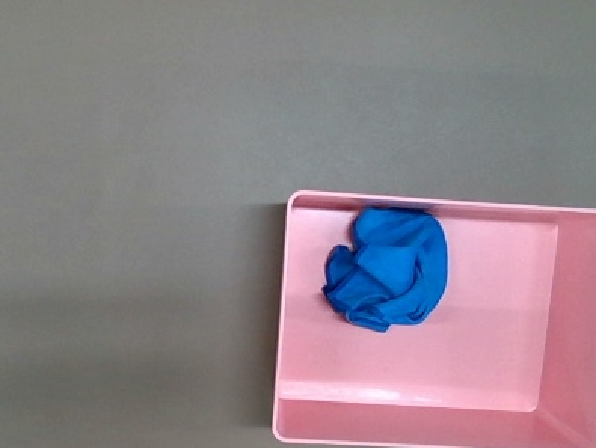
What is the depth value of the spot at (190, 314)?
64.0 centimeters.
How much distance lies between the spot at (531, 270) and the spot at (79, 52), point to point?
55.2 centimeters.
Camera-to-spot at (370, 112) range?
65.6 centimeters.
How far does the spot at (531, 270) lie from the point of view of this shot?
68.2 centimeters.
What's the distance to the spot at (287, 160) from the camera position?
64.8 centimeters.
